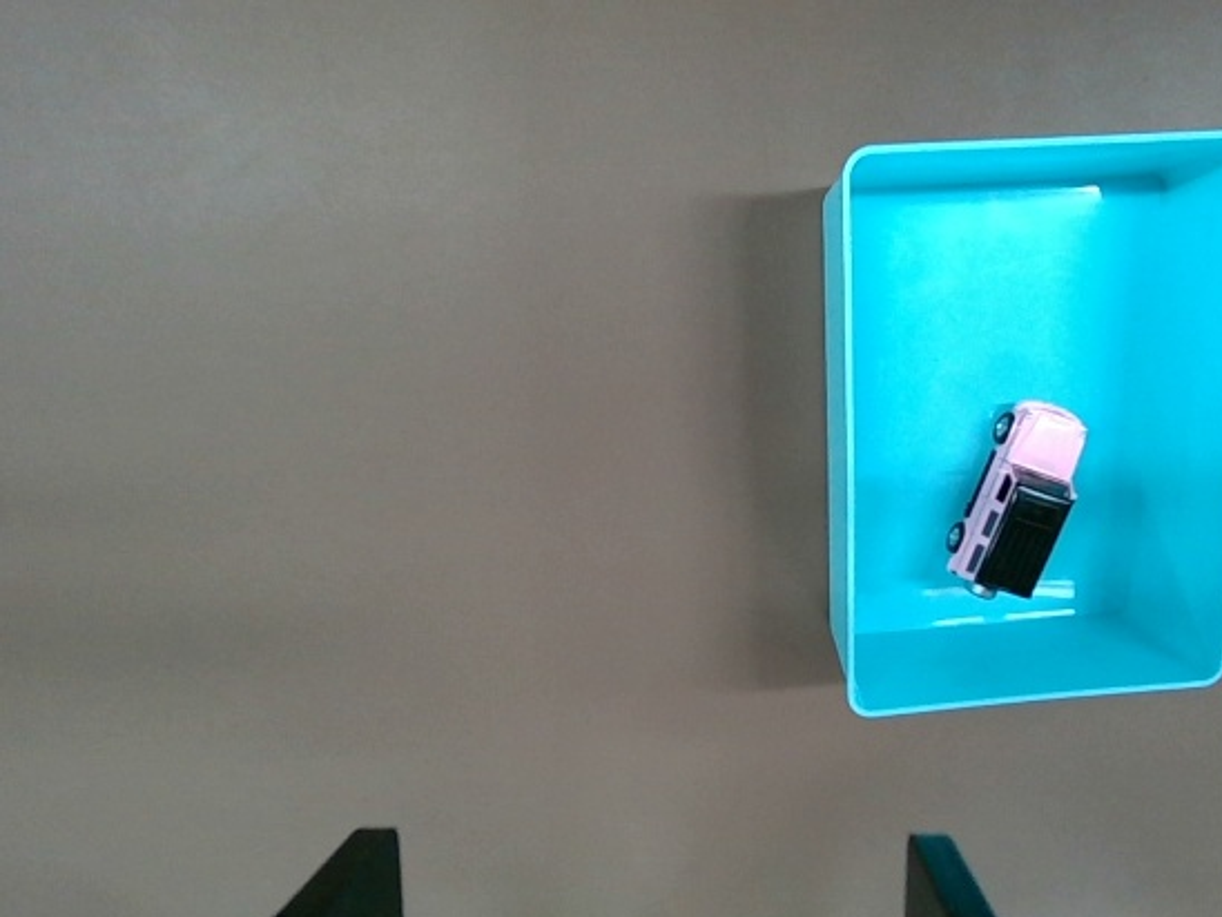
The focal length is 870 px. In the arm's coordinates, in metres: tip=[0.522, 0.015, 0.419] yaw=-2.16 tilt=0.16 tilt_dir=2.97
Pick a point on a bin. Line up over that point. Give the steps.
Bin: at (837, 445)
Going straight down, the gripper lands at: (652, 462)
Offset right in the image ≈ 0.112 m
Offset up in the image ≈ 0.016 m
Image right, in the arm's axes = (cos(yaw), sin(yaw)) = (cos(-2.16), sin(-2.16)) = (-0.556, -0.831)
Image up, in the arm's axes = (-sin(yaw), cos(yaw)) = (0.831, -0.556)
Move = offset right × image right + offset up × image up = 0.112 × (-0.556, -0.831) + 0.016 × (0.831, -0.556) = (-0.049, -0.102) m
Target = tip + move = (0.522, 0.015) + (-0.049, -0.102) = (0.473, -0.087) m
Length of the move = √((-0.049)² + (-0.102)²) = 0.113 m
Lined up already (within 0.02 m)? 0.113 ≥ 0.02, so no
